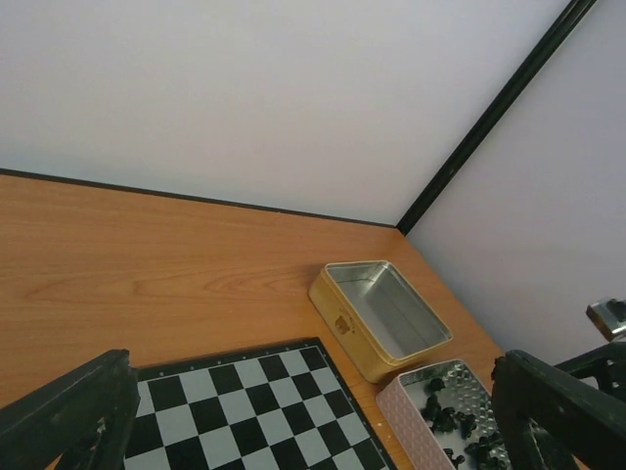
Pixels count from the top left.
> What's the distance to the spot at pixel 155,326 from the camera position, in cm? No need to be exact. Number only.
43
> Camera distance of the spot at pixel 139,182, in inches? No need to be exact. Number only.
25
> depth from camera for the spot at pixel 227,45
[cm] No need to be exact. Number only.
55
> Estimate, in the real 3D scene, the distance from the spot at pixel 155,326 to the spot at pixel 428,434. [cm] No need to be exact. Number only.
34
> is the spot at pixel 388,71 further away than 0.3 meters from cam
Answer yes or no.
yes
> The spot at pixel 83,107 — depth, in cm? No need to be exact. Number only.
52
